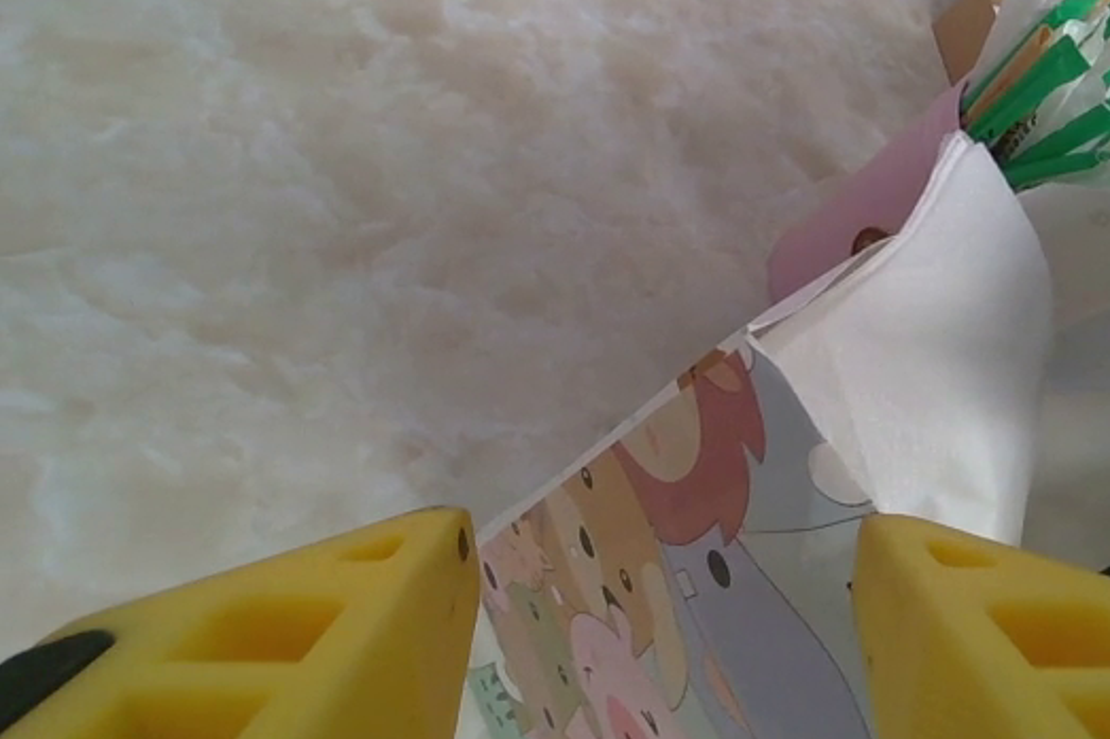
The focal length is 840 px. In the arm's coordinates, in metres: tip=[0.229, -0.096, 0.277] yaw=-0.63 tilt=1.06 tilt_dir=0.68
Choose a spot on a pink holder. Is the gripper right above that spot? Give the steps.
Pink holder: pixel (871, 207)
Where the gripper would land: (356, 687)
Gap right in the image ~ 0.183 m
Gap up in the image ~ 0.204 m
Image right, in the arm's axes = (cos(yaw), sin(yaw)) = (cos(-0.63), sin(-0.63)) = (0.808, -0.589)
Image up, in the arm's axes = (-sin(yaw), cos(yaw)) = (0.589, 0.808)
Move = gap right * image right + gap up * image up = 0.183 * (0.808, -0.589) + 0.204 * (0.589, 0.808) = (0.268, 0.057) m
Goal = tip + move = (0.229, -0.096) + (0.268, 0.057) = (0.497, -0.039) m
Length of the move = sqrt(0.268**2 + 0.057**2) = 0.274 m
Lined up (within 0.02 m)? 0.274 >= 0.02, so no
